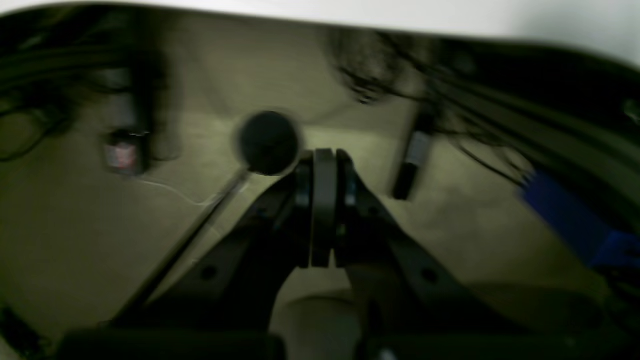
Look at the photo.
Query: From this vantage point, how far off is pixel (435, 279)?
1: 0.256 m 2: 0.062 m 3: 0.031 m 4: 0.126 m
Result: 2: 0.062 m
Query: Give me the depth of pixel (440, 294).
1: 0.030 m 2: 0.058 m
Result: 2: 0.058 m
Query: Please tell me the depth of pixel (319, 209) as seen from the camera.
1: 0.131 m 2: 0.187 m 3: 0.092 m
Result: 3: 0.092 m
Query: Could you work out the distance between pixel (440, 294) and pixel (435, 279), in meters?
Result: 0.004 m
